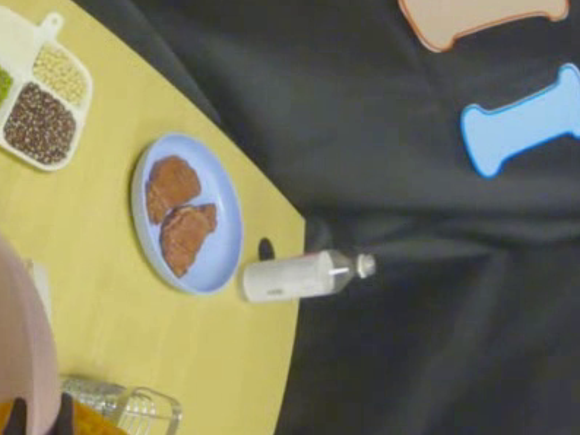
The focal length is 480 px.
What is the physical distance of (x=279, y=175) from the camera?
0.955 m

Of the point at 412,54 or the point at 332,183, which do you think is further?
the point at 332,183

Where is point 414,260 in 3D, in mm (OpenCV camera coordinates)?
(321, 113, 1165)

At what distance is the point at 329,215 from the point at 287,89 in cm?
35.3

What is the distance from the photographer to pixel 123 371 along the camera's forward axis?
461mm

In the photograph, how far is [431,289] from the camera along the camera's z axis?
1.172 meters

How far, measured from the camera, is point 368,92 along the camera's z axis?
0.791 m

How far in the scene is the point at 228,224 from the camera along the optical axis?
65.4 cm

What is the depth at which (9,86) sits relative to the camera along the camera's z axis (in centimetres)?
38.7

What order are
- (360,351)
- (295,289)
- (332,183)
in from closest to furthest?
(295,289), (332,183), (360,351)

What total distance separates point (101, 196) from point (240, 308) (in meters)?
0.285

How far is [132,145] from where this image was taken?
538 mm

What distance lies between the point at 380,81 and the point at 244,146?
0.981ft

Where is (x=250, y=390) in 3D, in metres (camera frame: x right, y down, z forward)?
(-0.037, 0.283, 0.664)

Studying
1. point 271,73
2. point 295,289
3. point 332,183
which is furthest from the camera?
point 332,183

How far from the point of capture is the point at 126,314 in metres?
0.478

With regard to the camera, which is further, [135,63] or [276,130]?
[276,130]

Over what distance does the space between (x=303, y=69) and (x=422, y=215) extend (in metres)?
0.457

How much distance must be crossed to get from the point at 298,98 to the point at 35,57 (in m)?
0.471

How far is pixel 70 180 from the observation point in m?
0.445

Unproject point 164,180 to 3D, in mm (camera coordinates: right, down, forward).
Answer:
(-149, -51, 558)

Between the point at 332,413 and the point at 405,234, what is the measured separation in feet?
1.621

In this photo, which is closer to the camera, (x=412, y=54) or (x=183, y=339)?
(x=183, y=339)
